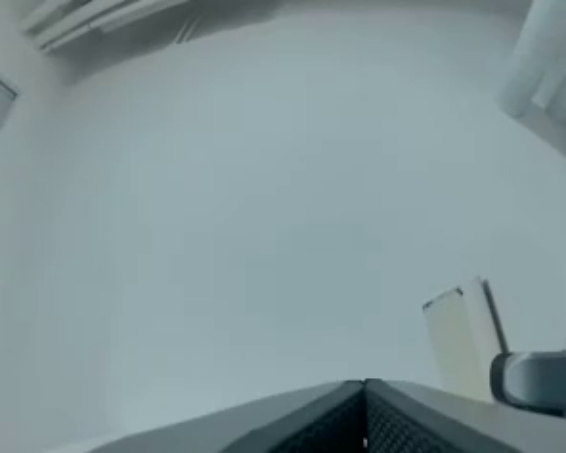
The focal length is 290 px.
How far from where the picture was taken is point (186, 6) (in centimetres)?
175.7

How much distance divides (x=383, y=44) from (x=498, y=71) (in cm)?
48.4

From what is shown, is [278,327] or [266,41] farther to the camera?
[266,41]

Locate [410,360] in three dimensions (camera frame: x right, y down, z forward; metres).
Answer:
(0.315, 0.350, 0.644)

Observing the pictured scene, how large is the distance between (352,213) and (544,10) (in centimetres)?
81.2

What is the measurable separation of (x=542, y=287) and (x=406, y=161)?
0.564 m

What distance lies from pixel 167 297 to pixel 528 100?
1.419m

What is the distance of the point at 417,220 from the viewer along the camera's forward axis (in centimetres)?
76.1

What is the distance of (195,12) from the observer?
1.669m

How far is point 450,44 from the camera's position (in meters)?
0.969

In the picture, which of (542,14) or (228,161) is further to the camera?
(228,161)

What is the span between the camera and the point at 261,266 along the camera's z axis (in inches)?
34.70

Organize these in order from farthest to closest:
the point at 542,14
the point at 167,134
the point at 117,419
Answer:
1. the point at 167,134
2. the point at 117,419
3. the point at 542,14

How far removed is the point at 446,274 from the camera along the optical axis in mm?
683

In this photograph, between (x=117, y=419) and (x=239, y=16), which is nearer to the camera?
(x=117, y=419)

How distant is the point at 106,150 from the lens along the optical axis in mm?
1418

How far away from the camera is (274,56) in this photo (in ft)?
4.040

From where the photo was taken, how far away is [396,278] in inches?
28.61

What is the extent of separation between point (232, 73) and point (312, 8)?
1.782ft

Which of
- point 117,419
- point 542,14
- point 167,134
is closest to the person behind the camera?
point 542,14

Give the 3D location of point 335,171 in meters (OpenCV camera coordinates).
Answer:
(0.162, -0.179, 0.908)

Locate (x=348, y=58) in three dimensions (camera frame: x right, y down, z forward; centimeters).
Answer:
(23.7, -69.7, 108.8)

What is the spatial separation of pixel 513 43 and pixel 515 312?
1.167 m
